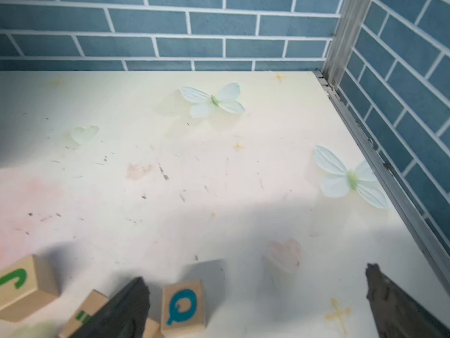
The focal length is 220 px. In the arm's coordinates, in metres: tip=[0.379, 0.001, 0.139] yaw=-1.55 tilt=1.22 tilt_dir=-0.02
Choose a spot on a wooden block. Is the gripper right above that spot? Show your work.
Wooden block: at (21, 287)
Where the gripper would land: (237, 329)
Offset right in the picture ≈ -0.163 m
Offset up in the picture ≈ 0.016 m
Picture right, in the arm's axes = (cos(yaw), sin(yaw)) = (cos(-1.55), sin(-1.55)) = (0.021, -1.000)
Picture up, in the arm's axes = (-sin(yaw), cos(yaw)) = (1.000, 0.021)
Move = offset right × picture right + offset up × picture up = -0.163 × (0.021, -1.000) + 0.016 × (1.000, 0.021) = (0.013, 0.163) m
Goal = tip + move = (0.379, 0.001) + (0.013, 0.163) = (0.392, 0.164) m
Distance to move = √(0.013² + 0.163²) = 0.164 m
Lined up (within 0.02 m)? 0.164 ≥ 0.02, so no
